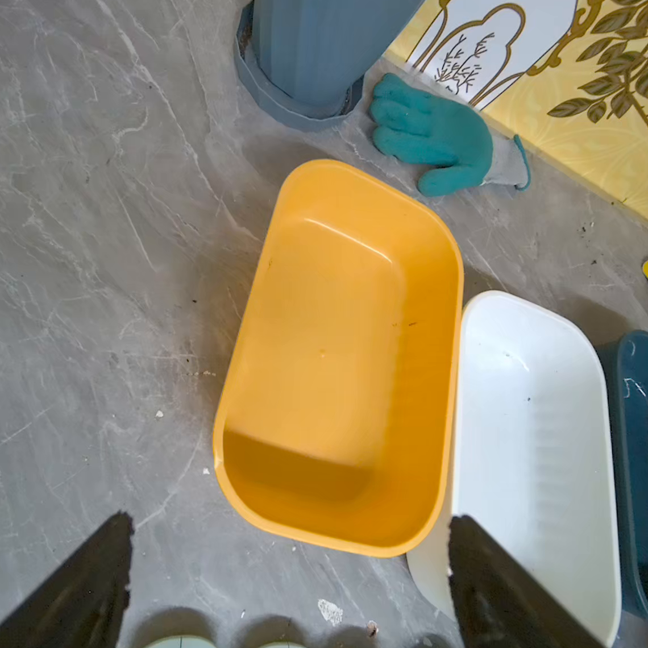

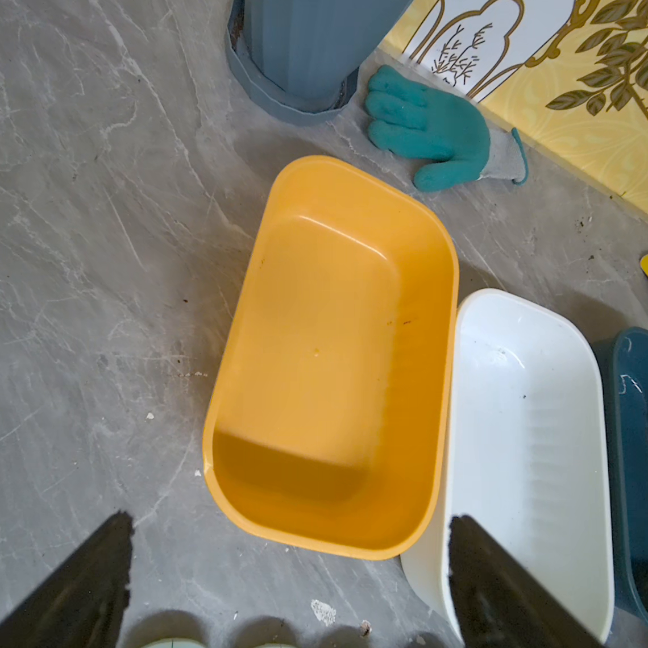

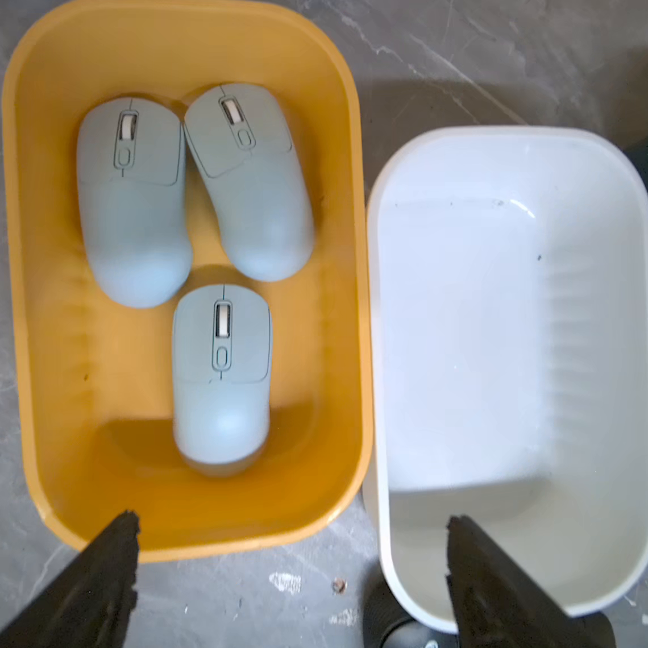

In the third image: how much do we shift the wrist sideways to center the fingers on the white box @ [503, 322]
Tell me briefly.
15.3 cm to the right.

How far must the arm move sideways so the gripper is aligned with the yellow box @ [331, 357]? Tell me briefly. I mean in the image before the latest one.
Roughly 3.9 cm to the right.

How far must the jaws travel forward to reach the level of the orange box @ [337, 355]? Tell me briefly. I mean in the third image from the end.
21.3 cm.

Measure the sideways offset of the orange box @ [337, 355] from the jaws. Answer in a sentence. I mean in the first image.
That's 4.5 cm to the right.

